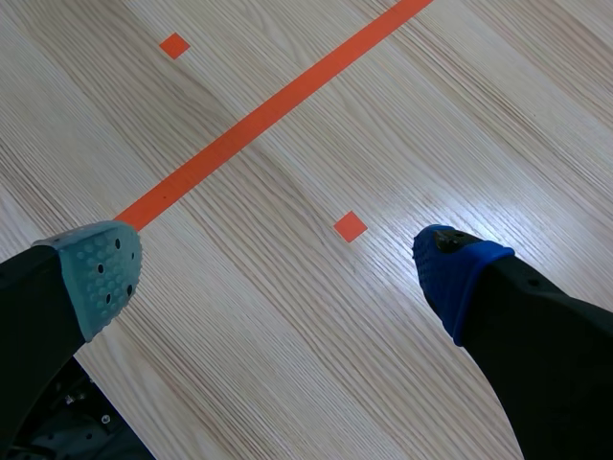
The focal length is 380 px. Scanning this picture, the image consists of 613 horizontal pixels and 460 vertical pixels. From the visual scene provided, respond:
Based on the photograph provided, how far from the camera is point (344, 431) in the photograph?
26.1cm

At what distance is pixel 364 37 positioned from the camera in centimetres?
34.3

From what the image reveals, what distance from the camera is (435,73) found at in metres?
0.341

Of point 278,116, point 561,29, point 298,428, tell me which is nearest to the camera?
point 298,428

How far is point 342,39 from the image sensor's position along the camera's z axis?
0.341 m

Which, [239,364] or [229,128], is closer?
[239,364]

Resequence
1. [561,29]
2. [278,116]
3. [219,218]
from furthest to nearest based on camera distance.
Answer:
[561,29] → [278,116] → [219,218]

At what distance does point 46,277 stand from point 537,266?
330 mm

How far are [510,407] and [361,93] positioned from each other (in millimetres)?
292

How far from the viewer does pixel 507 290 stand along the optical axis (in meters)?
0.081

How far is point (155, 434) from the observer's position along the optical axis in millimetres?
250

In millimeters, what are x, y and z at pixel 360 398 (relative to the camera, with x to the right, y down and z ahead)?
(35, 122, 267)

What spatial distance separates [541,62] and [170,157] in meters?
0.353

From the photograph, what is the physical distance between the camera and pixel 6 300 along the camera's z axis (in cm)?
7.1

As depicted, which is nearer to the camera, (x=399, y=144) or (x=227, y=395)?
(x=227, y=395)

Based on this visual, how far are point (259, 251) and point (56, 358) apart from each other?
0.664 feet

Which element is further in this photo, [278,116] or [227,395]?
[278,116]

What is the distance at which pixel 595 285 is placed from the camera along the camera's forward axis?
30.4 centimetres

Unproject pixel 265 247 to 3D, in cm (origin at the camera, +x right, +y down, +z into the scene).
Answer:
(-3.5, 1.5, 28.8)

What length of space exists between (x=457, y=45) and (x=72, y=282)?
1.232 feet

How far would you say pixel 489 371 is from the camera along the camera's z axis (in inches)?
3.53

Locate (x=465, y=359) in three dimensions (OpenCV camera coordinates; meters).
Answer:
(0.116, 0.100, 0.280)

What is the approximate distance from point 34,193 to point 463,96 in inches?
14.37
